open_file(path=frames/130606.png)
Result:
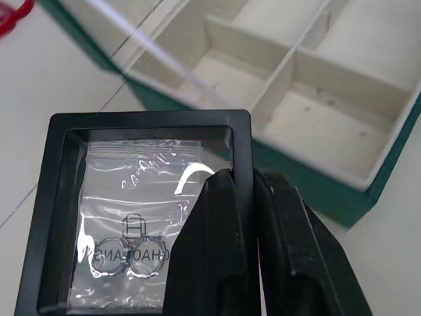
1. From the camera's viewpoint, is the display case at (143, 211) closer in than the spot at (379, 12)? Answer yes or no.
Yes.
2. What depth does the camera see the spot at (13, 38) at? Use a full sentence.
The camera is separated from the spot at (13, 38) by 34.2 cm.
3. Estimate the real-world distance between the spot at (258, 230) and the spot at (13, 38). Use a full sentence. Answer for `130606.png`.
As the crow flies, the spot at (258, 230) to the spot at (13, 38) is 38.1 cm.
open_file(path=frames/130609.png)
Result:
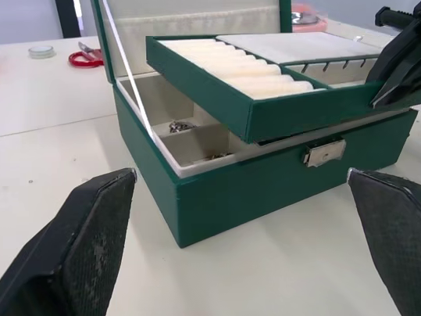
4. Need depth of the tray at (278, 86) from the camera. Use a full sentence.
From where the picture was taken, the tray at (278, 86) is about 18.6 cm away.
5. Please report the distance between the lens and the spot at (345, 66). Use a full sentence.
The camera is separated from the spot at (345, 66) by 24.4 cm.
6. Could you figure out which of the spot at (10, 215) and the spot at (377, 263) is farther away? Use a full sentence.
From the camera's viewpoint, the farther of the spot at (10, 215) and the spot at (377, 263) is the spot at (10, 215).
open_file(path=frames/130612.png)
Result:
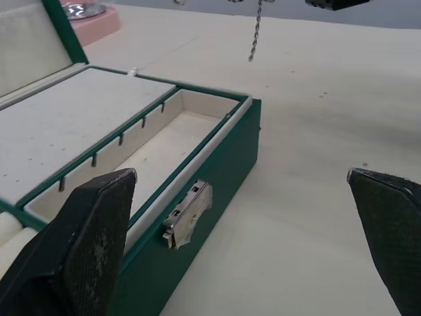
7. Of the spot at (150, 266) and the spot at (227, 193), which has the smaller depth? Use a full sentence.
In the depth comparison of the spot at (150, 266) and the spot at (227, 193), the closer one is the spot at (150, 266).
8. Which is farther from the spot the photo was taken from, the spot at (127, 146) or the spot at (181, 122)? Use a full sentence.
Of the spot at (127, 146) and the spot at (181, 122), the more distant from the viewpoint is the spot at (181, 122).
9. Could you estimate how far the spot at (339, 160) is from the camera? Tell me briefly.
The camera depth at the spot at (339, 160) is 24.8 cm.
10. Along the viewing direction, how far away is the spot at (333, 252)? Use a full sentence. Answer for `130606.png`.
The distance from the camera to the spot at (333, 252) is 6.4 cm.
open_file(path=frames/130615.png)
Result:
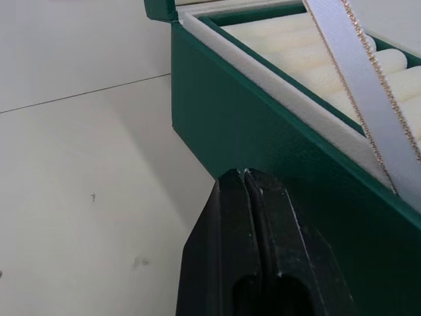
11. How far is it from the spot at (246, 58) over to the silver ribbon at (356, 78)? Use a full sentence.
Between the spot at (246, 58) and the silver ribbon at (356, 78), the distance is 4.5 cm.
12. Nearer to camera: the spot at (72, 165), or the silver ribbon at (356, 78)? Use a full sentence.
Out of the spot at (72, 165) and the silver ribbon at (356, 78), closest to the camera is the silver ribbon at (356, 78).
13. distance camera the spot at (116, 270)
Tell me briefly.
The depth of the spot at (116, 270) is 10.9 cm.
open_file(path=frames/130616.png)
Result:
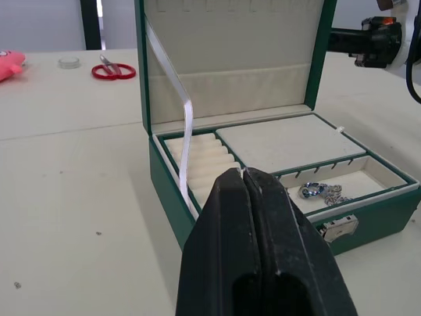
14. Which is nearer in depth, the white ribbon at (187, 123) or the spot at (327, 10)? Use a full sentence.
Of the white ribbon at (187, 123) and the spot at (327, 10), the one in front from the camera's view is the white ribbon at (187, 123).
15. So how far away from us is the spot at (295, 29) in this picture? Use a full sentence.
The spot at (295, 29) appears at a camera distance of 35.0 cm.
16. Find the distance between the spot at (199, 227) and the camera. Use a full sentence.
The z-distance from the camera to the spot at (199, 227) is 7.1 cm.
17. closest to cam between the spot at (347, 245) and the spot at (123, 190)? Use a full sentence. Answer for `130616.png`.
Between the spot at (347, 245) and the spot at (123, 190), the lens is nearest to the spot at (347, 245).
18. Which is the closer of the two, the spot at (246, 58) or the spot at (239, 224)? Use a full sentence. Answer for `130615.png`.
Depth-wise, of the spot at (246, 58) and the spot at (239, 224), the nearer is the spot at (239, 224).
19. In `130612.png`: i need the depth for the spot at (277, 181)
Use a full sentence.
Along the camera's viewing axis, the spot at (277, 181) is 23.3 cm out.
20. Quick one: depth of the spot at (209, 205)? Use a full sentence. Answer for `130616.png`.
The estimated depth of the spot at (209, 205) from the camera is 7.5 cm.
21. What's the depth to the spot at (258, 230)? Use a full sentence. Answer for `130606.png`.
Judging by eye, the spot at (258, 230) is 8.5 cm from the camera.
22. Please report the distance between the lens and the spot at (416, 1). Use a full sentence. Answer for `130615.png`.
The camera is separated from the spot at (416, 1) by 17.1 cm.
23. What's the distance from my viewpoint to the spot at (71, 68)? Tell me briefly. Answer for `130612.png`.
The spot at (71, 68) is at a depth of 27.9 cm.
